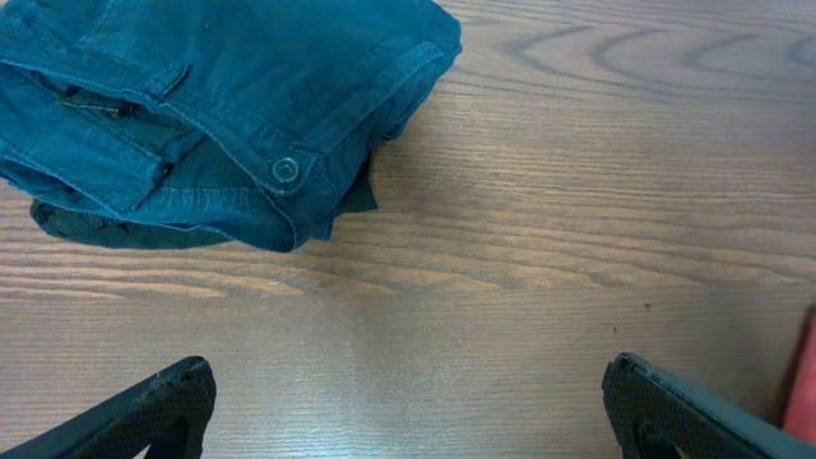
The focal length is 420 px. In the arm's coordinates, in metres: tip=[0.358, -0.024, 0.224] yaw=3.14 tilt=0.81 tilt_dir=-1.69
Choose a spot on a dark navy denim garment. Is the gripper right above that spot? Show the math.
Dark navy denim garment: at (199, 112)
Spot straight below the gripper: (371, 379)
Gap right in the image ≈ -0.110 m
Gap up in the image ≈ 0.145 m
Image right, in the arm's axes = (cos(yaw), sin(yaw)) = (cos(3.14), sin(3.14)) = (-1.000, 0.002)
Image up, in the arm's axes = (-sin(yaw), cos(yaw)) = (-0.002, -1.000)
Move = gap right × image right + gap up × image up = -0.110 × (-1.000, 0.002) + 0.145 × (-0.002, -1.000) = (0.110, -0.145) m
Goal = tip + move = (0.358, -0.024) + (0.110, -0.145) = (0.468, -0.169) m
Length of the move = √(0.110² + (-0.145)²) = 0.182 m
Lined up (within 0.02 m)? 0.182 ≥ 0.02, so no
